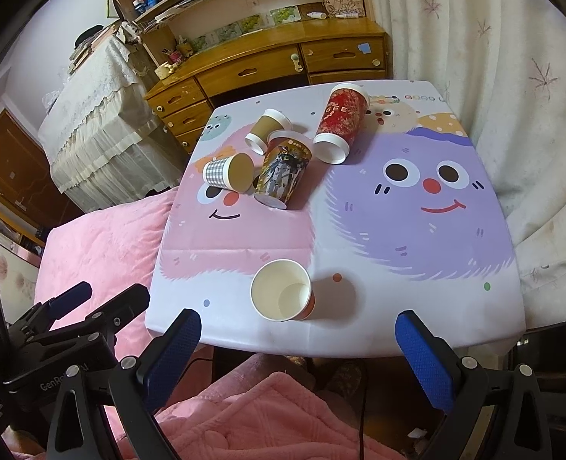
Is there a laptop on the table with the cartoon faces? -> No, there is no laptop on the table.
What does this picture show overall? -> Seen from above between black gripper jaws, several patterned cups stand and lie on a table covered with a cartoon-face print, with a wooden drawer unit behind it and pale curtains nearby.
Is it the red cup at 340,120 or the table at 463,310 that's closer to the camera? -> table
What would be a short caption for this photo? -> Gripper over cups on a cartoon-print table
